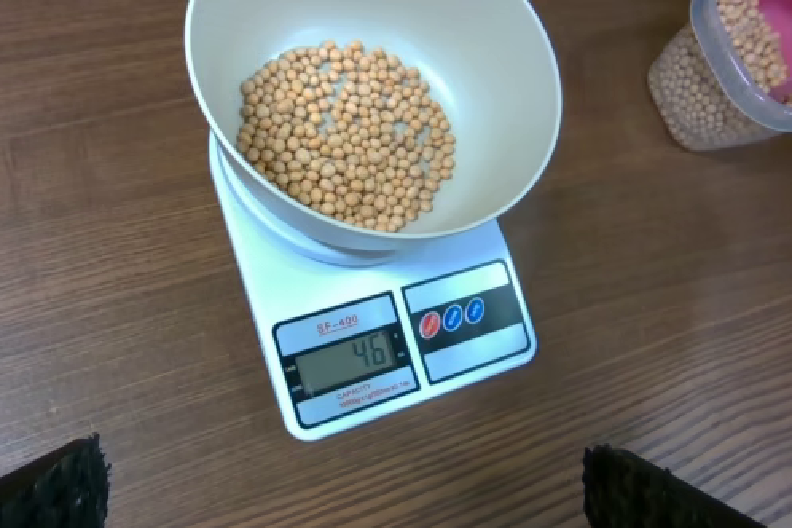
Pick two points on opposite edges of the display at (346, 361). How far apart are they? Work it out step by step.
Physical span ~ 5.0 cm
Edges: (299, 377), (390, 347)
Span in the image = sqrt((390 - 299)**2 + (377 - 347)**2) = 96 px
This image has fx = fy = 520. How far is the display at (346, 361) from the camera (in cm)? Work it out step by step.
Distance = focal length * physical span / span in the image = 520 * 5.0 / 96 = 27.1 cm
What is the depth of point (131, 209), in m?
0.281
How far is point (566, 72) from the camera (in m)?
0.378
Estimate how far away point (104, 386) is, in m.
0.255
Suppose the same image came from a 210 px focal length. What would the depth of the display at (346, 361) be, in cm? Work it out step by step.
Distance = focal length * physical span / span in the image = 210 * 5.0 / 96 = 10.9 cm
